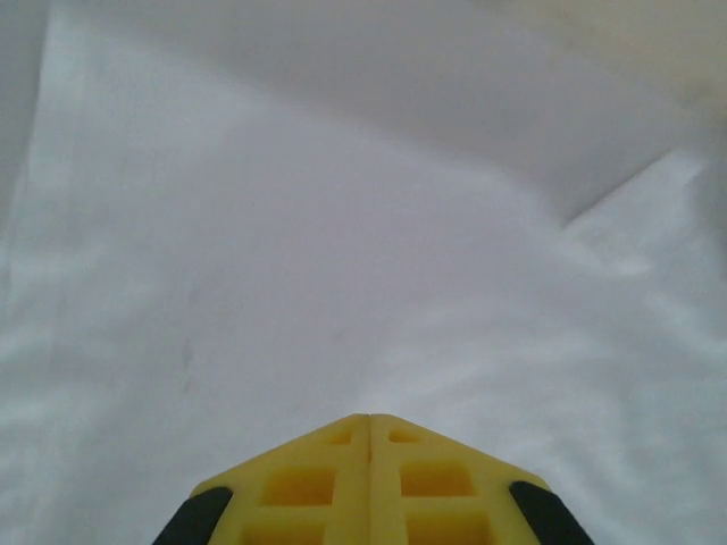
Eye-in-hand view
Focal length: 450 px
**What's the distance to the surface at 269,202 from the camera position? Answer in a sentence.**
From the viewpoint of this photo, the surface at 269,202 is 280 mm away.

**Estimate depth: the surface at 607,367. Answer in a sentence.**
Along the camera's viewing axis, the surface at 607,367 is 378 mm out.

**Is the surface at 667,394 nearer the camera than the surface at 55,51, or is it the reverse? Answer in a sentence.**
Comparing the surface at 667,394 with the surface at 55,51, the nearer to the camera is the surface at 55,51.

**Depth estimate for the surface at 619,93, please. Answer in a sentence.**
The surface at 619,93 sits 467 mm from the camera.

